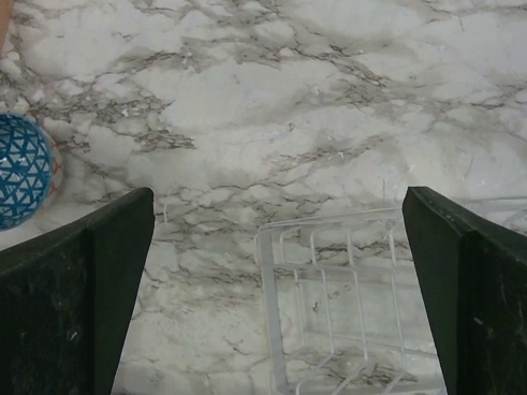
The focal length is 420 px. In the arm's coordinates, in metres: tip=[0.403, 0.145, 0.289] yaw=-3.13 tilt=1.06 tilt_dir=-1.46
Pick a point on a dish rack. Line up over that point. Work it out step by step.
Dish rack: pixel (350, 333)
Where the gripper would land: (332, 208)
Error right in the picture: about 0.015 m
Error up in the picture: about -0.117 m
Picture right, in the arm's axes = (cos(yaw), sin(yaw)) = (cos(-3.13), sin(-3.13)) = (-1.000, -0.012)
Picture up, in the arm's axes = (-sin(yaw), cos(yaw)) = (0.012, -1.000)
Move = error right * picture right + error up * picture up = 0.015 * (-1.000, -0.012) + (-0.117) * (0.012, -1.000) = (-0.016, 0.117) m
Target = tip + move = (0.403, 0.145) + (-0.016, 0.117) = (0.387, 0.262) m
Length of the move = sqrt((-0.016)^2 + 0.117^2) = 0.118 m
Lined up already (within 0.02 m)? 0.118 >= 0.02, so no
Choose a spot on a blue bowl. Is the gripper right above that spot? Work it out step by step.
Blue bowl: pixel (1, 187)
Where the gripper would land: (332, 208)
Error right in the picture: about -0.303 m
Error up in the picture: about 0.020 m
Picture right, in the arm's axes = (cos(yaw), sin(yaw)) = (cos(-3.13), sin(-3.13)) = (-1.000, -0.012)
Picture up, in the arm's axes = (-sin(yaw), cos(yaw)) = (0.012, -1.000)
Move = error right * picture right + error up * picture up = -0.303 * (-1.000, -0.012) + 0.020 * (0.012, -1.000) = (0.303, -0.016) m
Target = tip + move = (0.403, 0.145) + (0.303, -0.016) = (0.706, 0.129) m
Length of the move = sqrt(0.303^2 + (-0.016)^2) = 0.303 m
Lined up (within 0.02 m)? 0.303 >= 0.02, so no
